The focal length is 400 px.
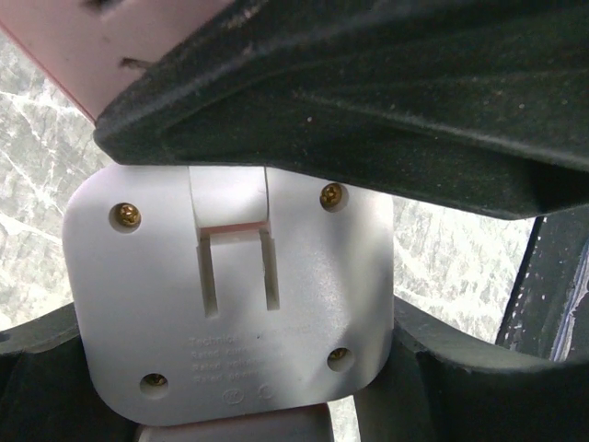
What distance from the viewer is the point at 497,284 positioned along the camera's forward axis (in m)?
0.396

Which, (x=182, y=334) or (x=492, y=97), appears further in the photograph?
(x=182, y=334)

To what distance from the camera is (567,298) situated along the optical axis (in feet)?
1.382

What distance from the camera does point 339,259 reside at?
0.081 meters

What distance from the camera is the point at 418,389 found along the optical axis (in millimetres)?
71

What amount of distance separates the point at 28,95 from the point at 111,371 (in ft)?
0.892

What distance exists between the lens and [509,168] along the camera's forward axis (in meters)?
0.069

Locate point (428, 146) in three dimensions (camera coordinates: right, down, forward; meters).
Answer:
(0.022, -0.012, 0.067)

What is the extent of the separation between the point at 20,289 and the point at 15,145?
10.0cm

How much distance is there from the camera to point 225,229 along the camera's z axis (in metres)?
0.077

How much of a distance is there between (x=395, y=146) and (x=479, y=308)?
0.370m

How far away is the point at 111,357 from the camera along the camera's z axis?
7.8 cm

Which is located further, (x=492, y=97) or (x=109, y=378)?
(x=109, y=378)

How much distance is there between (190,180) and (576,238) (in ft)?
1.560

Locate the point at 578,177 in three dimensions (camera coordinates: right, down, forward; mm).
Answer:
(45, -7, 65)

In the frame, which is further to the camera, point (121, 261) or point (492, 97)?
point (121, 261)

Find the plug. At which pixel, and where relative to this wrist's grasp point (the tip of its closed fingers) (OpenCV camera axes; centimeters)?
[158,313], offset (-1.2, 0.0, -7.1)

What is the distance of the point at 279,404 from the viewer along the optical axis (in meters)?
0.085
